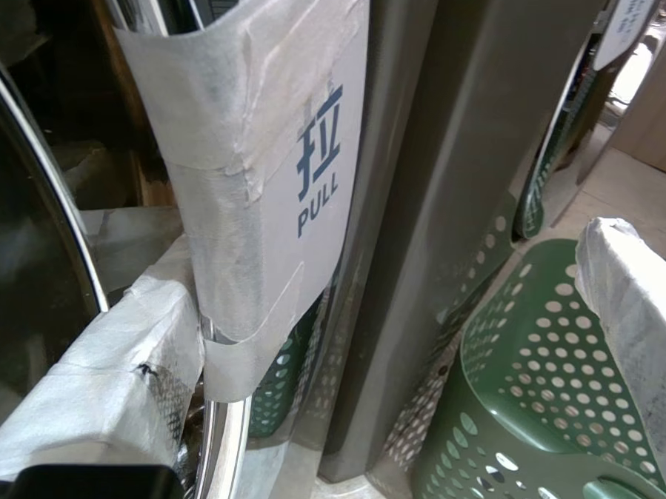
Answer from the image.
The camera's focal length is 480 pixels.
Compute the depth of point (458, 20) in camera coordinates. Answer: Depth: 0.198 meters.
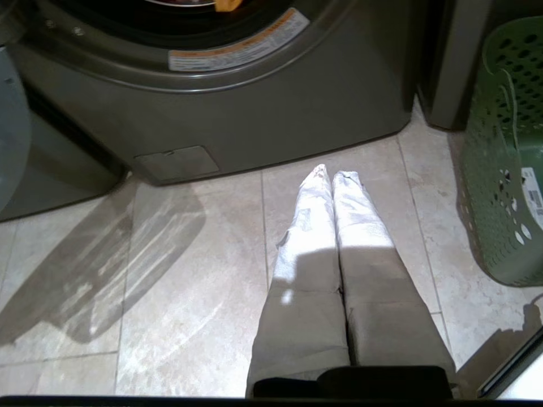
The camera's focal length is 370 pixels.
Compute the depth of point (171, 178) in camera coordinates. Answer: Depth: 0.891 meters.
